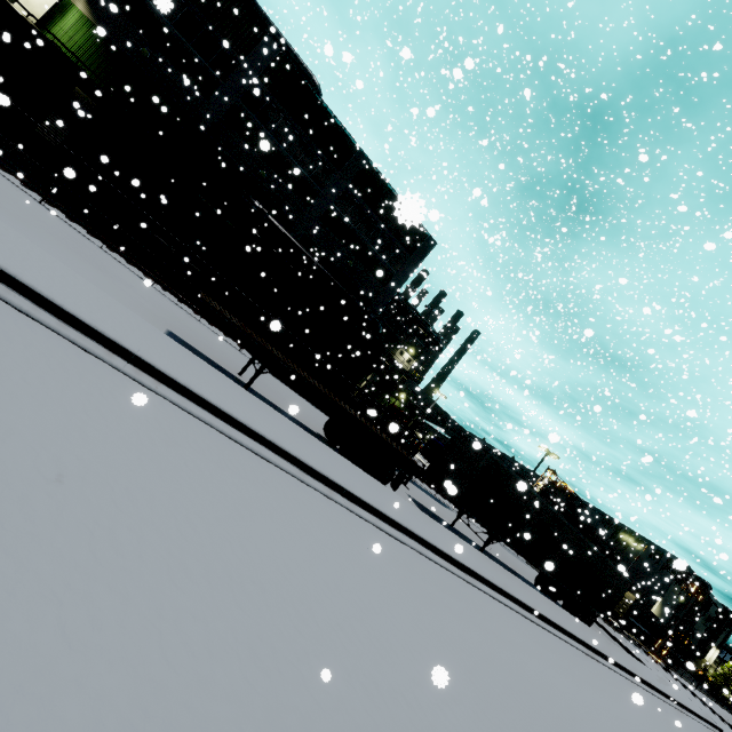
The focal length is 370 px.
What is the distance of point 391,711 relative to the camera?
342 cm

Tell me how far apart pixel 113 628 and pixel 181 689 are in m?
0.56

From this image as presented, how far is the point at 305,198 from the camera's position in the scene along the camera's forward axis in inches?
981

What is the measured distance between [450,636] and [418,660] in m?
1.73

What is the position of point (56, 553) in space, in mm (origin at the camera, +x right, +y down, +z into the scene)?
(-2064, 1247, 2441)

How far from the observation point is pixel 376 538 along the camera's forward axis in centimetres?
767

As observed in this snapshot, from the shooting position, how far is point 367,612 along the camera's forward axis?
4703mm

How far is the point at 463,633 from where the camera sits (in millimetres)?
6520

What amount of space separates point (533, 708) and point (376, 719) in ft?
14.3

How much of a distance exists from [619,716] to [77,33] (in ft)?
115

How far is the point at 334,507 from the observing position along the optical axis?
7.44 m

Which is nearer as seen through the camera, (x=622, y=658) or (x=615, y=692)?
(x=615, y=692)

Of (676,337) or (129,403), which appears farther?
(676,337)

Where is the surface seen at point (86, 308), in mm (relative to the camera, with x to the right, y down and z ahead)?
(-4793, -990, 6273)

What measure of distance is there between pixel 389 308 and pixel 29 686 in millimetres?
45832

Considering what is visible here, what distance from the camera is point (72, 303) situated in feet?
19.7

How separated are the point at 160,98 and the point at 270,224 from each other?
874cm

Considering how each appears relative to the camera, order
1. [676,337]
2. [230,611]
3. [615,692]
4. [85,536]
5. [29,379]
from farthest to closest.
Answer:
1. [615,692]
2. [676,337]
3. [29,379]
4. [230,611]
5. [85,536]

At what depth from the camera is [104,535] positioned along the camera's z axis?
9.30 ft

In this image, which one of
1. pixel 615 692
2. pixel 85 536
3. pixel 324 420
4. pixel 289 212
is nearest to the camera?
pixel 85 536

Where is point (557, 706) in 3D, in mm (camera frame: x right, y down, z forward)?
(3498, 6214, 6684)

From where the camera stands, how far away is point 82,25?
18.9 meters

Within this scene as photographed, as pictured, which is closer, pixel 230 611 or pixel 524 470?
pixel 230 611
